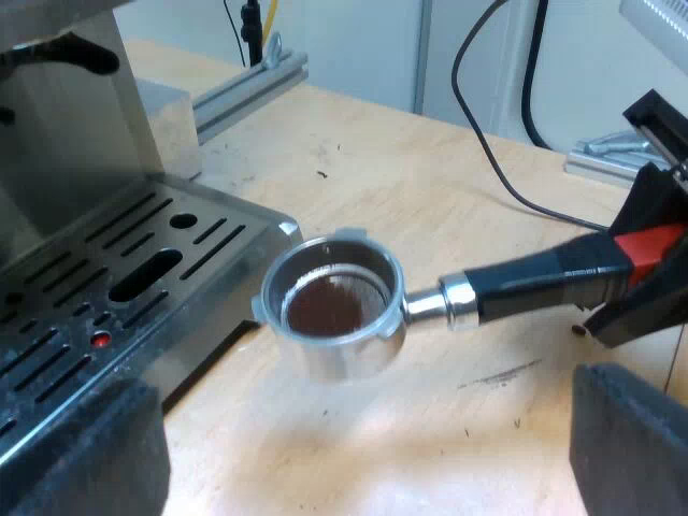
I'd like the distance from the camera to the espresso machine at x=97, y=258.
a) 0.416 m b) 0.788 m c) 1.493 m
a

What depth would a depth sensor at the camera report for the spot at pixel x=563, y=478?
a) 0.643 m b) 0.208 m c) 0.118 m d) 0.366 m
d

What's the distance to the spot at pixel x=473, y=281 from the camera position?
a) 0.133 m b) 0.197 m c) 0.293 m
c

The spot at pixel x=216, y=399 — depth?
a) 0.201 m b) 0.402 m c) 0.050 m d) 0.100 m
b

For this image, determine the depth of the spot at pixel x=118, y=282.
a) 0.399 m b) 0.191 m
a

Guess how far the spot at pixel x=115, y=313 is from the lens.
a) 0.697 m b) 0.378 m
b

From the camera's point of view, is the spot at pixel x=382, y=68 more than 3 m away?
a) Yes b) No
b

The spot at pixel x=143, y=118 is how far from the camera?
a) 0.475 m b) 0.296 m
a

